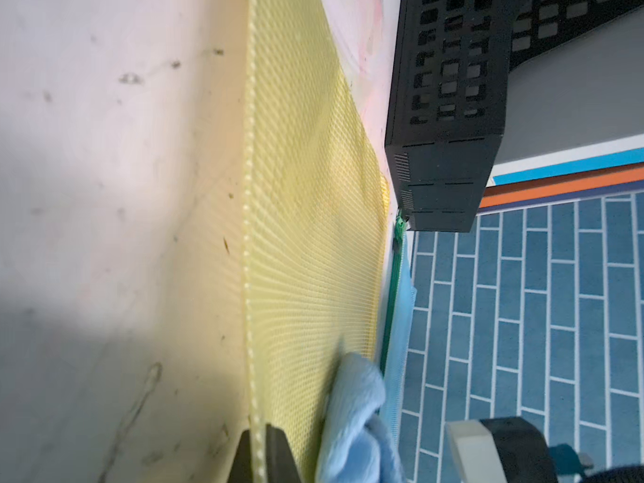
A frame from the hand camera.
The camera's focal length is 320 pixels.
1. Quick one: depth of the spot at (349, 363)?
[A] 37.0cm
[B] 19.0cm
B
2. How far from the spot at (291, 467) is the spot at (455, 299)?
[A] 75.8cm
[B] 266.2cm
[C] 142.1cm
A
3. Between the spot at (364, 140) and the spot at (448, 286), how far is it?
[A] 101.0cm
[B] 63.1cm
B
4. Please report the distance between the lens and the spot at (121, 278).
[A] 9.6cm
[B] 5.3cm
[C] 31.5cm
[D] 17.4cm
B
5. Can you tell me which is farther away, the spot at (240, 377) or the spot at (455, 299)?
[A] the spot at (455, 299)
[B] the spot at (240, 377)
A
